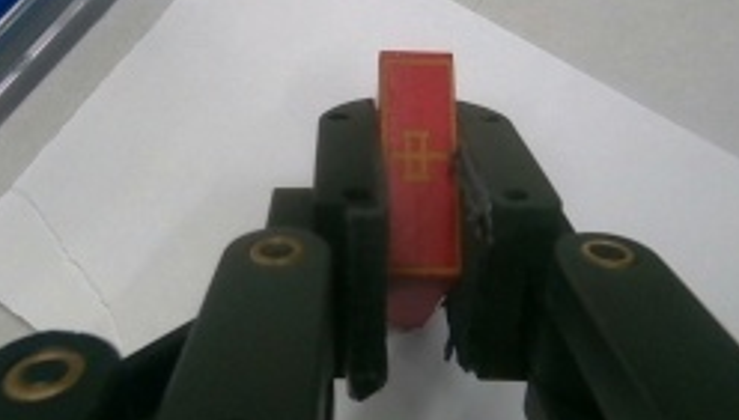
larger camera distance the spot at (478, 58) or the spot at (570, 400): spot at (478, 58)
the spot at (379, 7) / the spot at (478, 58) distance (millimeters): 25
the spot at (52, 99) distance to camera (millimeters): 135
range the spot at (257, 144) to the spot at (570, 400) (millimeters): 82
